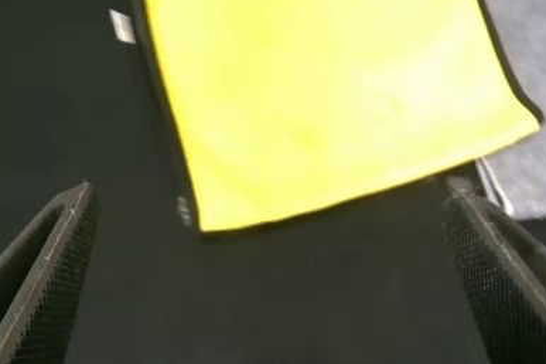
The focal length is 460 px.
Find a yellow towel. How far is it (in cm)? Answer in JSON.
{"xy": [330, 95], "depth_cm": 38.4}
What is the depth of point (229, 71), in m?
0.382
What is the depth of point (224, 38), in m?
0.386
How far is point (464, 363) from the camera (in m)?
0.367
